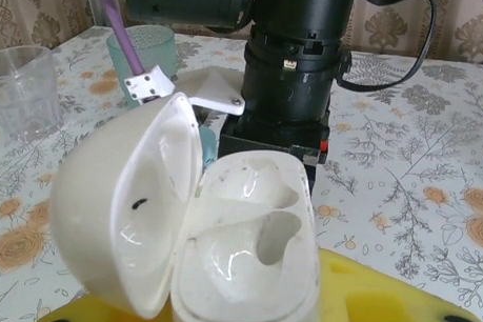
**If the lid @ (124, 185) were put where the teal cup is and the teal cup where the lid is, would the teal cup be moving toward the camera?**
Yes

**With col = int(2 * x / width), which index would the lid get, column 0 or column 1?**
Column 0

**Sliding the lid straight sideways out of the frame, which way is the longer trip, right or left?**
Right

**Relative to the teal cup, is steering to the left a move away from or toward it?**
Toward

